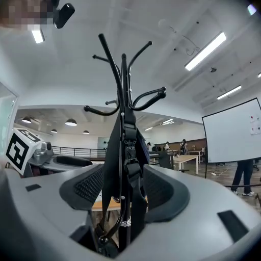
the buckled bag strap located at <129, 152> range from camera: 0.19 m
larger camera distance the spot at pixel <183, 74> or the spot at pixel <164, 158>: The spot at pixel <183, 74>
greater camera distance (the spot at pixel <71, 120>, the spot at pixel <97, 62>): The spot at pixel <71, 120>
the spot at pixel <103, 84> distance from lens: 1.80 m
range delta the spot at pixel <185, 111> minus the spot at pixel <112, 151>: 2.52 m
